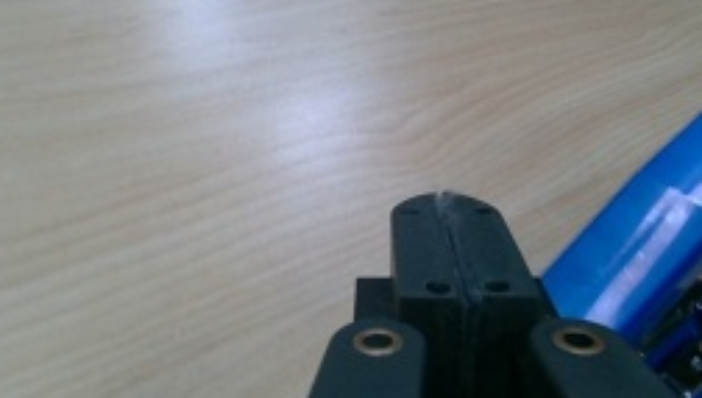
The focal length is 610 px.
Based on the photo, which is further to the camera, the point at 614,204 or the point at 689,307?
the point at 689,307

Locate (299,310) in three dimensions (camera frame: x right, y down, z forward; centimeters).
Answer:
(-1.7, 3.7, 19.8)

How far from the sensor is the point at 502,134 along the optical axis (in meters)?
0.285

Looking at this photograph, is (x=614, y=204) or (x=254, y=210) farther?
(x=254, y=210)

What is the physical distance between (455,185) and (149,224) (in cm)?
12.2

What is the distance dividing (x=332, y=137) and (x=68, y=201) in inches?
4.37

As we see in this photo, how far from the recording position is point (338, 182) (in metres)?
0.251

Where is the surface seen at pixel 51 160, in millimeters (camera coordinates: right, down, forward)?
(-120, -16, 248)

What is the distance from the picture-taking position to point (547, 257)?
0.224 m

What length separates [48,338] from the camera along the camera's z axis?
7.26 inches

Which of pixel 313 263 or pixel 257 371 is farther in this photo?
pixel 313 263

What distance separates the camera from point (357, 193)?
0.245 m

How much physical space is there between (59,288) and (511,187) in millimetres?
175

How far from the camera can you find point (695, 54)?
1.215 feet

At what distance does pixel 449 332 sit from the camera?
6.9cm

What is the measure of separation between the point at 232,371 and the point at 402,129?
145 millimetres

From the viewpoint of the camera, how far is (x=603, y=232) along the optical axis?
136mm
